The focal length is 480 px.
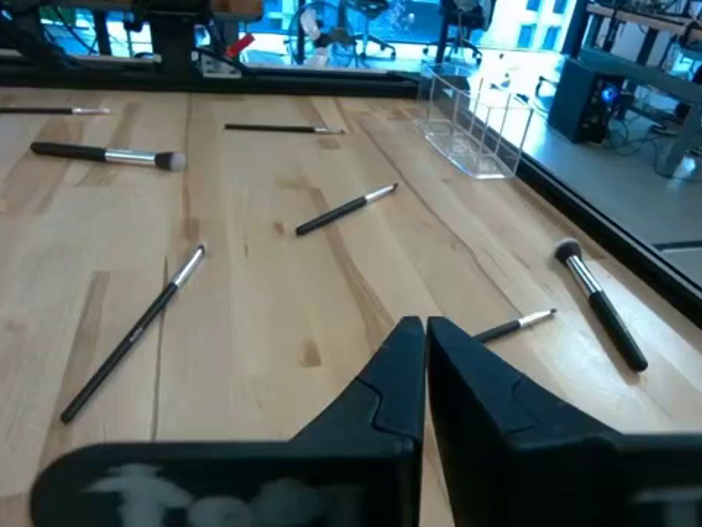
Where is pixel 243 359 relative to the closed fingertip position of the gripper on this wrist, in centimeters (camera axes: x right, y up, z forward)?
(-7.8, -3.6, 16.3)

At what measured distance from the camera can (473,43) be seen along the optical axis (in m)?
4.655

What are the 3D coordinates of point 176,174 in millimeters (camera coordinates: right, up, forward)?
(-160, 81, 450)

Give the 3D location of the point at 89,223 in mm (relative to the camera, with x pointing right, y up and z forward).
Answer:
(-196, 30, 373)

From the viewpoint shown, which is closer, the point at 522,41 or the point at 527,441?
the point at 527,441

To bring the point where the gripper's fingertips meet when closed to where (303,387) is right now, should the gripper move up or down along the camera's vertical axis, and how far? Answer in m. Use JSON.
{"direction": "down", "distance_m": 0.048}

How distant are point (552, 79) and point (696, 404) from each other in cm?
439.7

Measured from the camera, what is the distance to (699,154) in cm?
294.1

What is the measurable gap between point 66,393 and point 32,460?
0.037 metres

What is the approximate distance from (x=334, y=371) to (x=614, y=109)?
3534mm

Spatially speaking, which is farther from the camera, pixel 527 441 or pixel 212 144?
pixel 212 144

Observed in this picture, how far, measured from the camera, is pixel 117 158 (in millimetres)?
458

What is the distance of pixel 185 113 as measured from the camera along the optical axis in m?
0.588

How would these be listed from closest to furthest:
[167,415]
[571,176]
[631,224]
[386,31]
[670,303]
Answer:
1. [167,415]
2. [670,303]
3. [631,224]
4. [571,176]
5. [386,31]

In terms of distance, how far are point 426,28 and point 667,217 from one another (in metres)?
3.108

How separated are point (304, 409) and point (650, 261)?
302mm

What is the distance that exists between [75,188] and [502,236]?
1.199 ft

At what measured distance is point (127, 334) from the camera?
28.0 cm

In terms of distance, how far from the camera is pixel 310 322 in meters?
0.299

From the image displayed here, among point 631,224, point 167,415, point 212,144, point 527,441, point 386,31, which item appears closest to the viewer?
point 527,441

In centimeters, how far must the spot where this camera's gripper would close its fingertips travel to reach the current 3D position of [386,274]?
24.1

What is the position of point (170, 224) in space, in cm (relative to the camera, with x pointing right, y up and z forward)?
(-13.9, 3.0, 38.0)

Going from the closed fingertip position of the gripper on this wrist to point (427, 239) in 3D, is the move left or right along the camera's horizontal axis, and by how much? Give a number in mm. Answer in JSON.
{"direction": "right", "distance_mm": 45}

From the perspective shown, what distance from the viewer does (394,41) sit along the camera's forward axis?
447.5cm

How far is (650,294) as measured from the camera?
1.154ft

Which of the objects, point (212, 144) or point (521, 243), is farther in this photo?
point (212, 144)

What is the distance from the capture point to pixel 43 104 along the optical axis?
56.9cm
